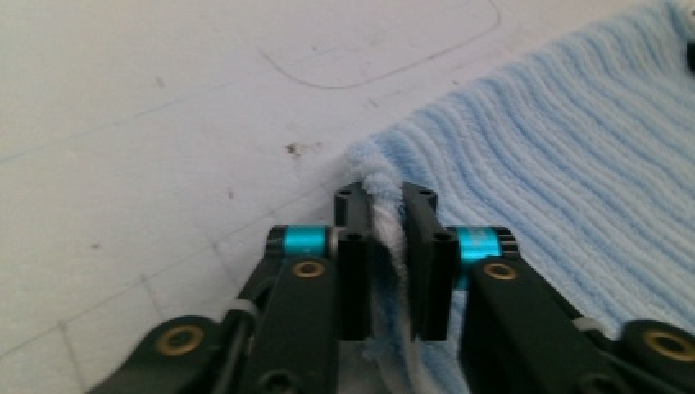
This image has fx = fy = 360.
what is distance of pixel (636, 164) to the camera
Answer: 14.8 centimetres
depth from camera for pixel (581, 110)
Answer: 16.4 centimetres
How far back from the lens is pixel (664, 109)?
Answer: 17.5 centimetres
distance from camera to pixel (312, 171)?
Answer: 12.4 centimetres
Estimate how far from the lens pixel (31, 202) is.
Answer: 10.2 centimetres
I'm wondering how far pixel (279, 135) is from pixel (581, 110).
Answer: 13.8 centimetres
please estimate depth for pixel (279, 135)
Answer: 13.0 centimetres
